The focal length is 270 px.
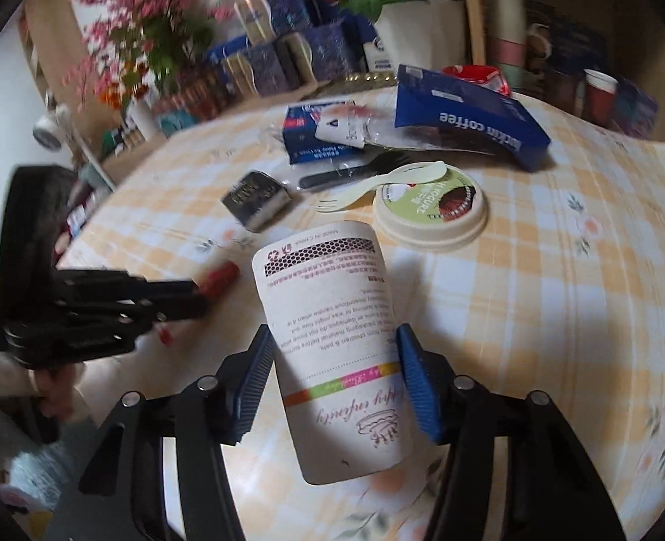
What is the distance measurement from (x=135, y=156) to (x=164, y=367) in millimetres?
1188

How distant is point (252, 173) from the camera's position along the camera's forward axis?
253 mm

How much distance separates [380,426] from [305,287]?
6.3cm

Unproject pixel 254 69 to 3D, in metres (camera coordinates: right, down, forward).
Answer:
(-0.223, -0.563, 0.592)

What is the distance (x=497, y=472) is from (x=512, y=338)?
7.6cm

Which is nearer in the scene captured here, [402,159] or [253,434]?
[253,434]

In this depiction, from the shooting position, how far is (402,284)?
168 mm

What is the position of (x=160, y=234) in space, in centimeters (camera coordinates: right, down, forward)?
(-21.1, -4.2, 28.5)

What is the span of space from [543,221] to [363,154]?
6.92 inches

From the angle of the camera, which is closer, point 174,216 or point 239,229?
point 239,229

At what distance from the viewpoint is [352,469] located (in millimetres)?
84

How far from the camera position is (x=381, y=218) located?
0.641ft

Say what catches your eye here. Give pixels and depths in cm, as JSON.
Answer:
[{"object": "black fork", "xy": [348, 175], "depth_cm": 23.9}, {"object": "blue coffee box", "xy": [468, 117], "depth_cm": 17.2}, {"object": "yogurt lid", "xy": [430, 210], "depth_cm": 17.5}, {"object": "white printed paper pouch", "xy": [326, 299], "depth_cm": 10.8}, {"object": "cream spork", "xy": [423, 174], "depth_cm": 19.6}]

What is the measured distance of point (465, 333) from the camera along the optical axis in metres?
0.14

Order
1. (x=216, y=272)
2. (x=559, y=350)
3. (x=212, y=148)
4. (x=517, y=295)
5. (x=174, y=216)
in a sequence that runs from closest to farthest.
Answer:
1. (x=559, y=350)
2. (x=517, y=295)
3. (x=216, y=272)
4. (x=174, y=216)
5. (x=212, y=148)

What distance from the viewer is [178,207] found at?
1.023ft

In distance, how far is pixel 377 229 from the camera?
0.659 ft

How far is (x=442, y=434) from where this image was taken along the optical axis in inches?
2.42
